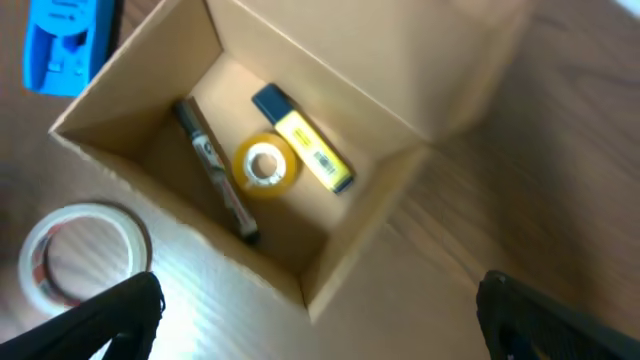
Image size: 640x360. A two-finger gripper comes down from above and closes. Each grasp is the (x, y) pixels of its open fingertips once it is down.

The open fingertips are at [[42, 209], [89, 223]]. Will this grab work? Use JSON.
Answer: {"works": false, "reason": "slips"}

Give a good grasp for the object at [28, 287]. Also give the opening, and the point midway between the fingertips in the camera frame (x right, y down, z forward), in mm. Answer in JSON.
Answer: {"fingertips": [[55, 199], [72, 235]], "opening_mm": 35, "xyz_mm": [-216, 33, 274]}

